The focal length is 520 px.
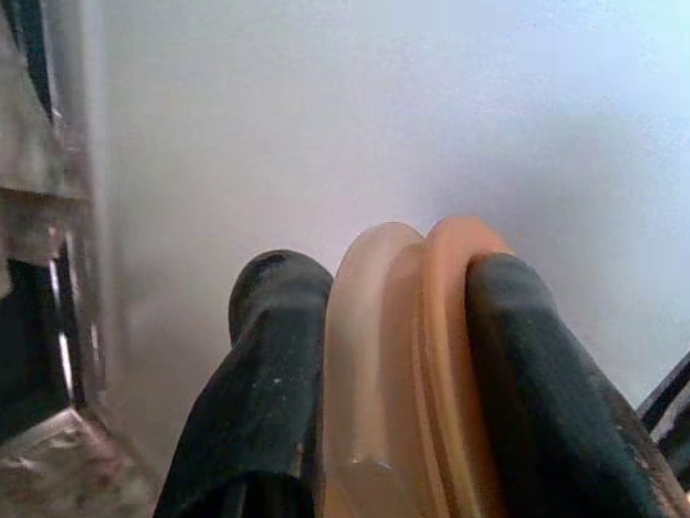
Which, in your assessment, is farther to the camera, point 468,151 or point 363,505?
point 468,151

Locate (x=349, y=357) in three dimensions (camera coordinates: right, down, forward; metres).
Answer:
(0.001, 0.013, 0.071)

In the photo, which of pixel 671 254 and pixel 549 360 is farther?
pixel 671 254

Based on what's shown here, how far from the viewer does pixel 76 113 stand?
2.155 ft

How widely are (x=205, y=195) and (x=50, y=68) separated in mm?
288

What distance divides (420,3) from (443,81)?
50 mm

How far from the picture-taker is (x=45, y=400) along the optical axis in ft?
3.080

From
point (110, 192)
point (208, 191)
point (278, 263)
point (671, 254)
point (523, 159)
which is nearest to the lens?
point (278, 263)

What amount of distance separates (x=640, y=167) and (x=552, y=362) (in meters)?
0.259

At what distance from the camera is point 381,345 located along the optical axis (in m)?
0.071

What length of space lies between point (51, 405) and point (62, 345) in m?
0.148

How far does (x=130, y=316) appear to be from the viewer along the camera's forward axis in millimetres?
774

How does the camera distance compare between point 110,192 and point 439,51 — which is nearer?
point 439,51

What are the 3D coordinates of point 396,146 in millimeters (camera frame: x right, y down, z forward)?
(37, -79, 368)

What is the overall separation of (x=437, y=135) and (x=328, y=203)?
0.114m

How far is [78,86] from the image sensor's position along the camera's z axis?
0.632 meters

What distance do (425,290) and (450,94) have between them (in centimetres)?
28.4

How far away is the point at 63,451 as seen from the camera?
3.154ft

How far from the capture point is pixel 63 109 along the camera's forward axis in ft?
2.174

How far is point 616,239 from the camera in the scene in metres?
0.292

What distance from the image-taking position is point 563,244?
0.313 meters

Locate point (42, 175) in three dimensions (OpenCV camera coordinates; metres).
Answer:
(-0.325, -0.090, 0.564)

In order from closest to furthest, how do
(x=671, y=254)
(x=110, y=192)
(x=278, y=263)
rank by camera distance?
(x=278, y=263) → (x=671, y=254) → (x=110, y=192)
